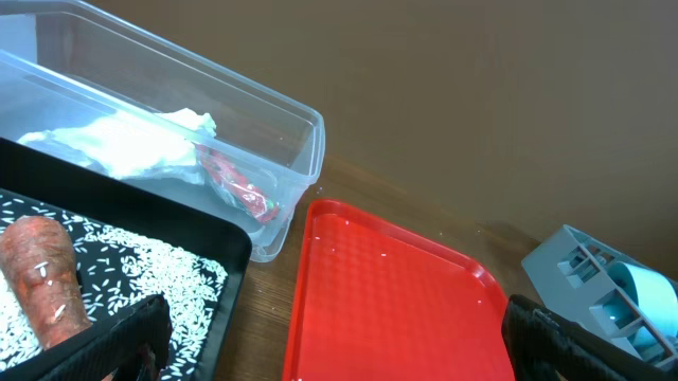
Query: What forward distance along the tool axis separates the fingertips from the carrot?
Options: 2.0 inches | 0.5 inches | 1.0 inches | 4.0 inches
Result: 4.0 inches
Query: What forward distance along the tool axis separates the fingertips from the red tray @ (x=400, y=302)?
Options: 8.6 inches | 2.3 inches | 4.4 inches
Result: 8.6 inches
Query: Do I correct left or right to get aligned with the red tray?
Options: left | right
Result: right
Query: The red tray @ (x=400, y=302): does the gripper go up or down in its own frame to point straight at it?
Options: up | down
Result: down
